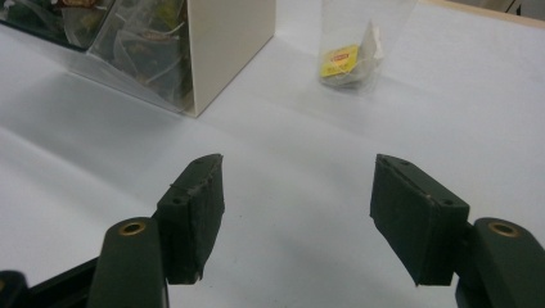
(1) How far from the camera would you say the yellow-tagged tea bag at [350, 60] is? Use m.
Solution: 0.191
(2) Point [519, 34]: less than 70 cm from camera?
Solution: yep
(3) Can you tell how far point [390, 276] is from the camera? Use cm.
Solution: 13.5
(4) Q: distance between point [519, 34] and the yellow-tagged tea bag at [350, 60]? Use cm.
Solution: 21.8
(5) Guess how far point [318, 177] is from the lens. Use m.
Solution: 0.168
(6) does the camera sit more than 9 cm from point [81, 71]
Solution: yep
